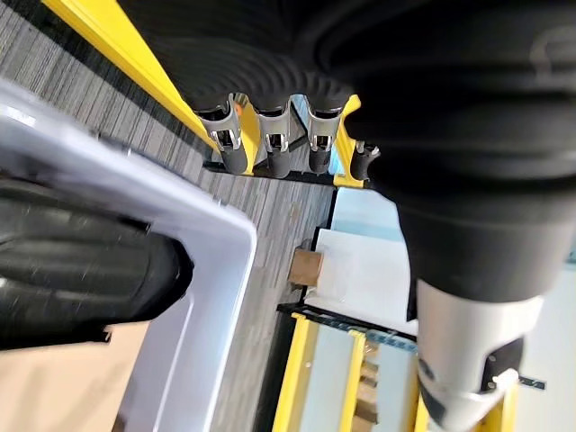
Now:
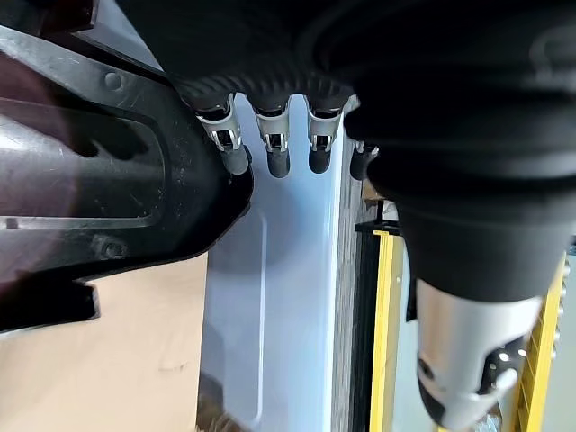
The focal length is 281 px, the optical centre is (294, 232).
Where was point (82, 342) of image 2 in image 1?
[61, 386]
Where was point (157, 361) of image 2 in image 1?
[91, 406]
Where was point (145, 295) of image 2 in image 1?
[100, 362]
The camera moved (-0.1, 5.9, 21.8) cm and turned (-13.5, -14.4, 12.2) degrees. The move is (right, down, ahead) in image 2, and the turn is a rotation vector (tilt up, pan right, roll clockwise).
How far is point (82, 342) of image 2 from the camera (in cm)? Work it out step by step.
Same point in image 1: (61, 386)
Lens distortion: small
Without the rotation = (61, 386) rotated by (13.5, 14.4, -12.2) degrees = (198, 323)
Shift in x = 198 − 82 = 116 px
Pixels from centre = 198 − 294 = -96 px
Depth = (focal length × move right − pixels from centre × move ahead) / shift = (281 × (-0.1) − (-96) × 21.8) / 116 = (-28.1 − (-2092.8)) / 116 = 2064.7 / 116 = 17.8 cm
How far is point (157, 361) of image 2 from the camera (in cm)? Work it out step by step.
Same point in image 1: (91, 406)
Lens distortion: small
Without the rotation = (91, 406) rotated by (13.5, 14.4, -12.2) degrees = (223, 335)
Shift in x = 223 − 157 = 66 px
Pixels from centre = 223 − 294 = -71 px
Depth = (focal length × move right − pixels from centre × move ahead) / shift = (281 × (-0.1) − (-71) × 21.8) / 66 = (-28.1 − (-1547.8)) / 66 = 1519.7 / 66 = 23.0 cm
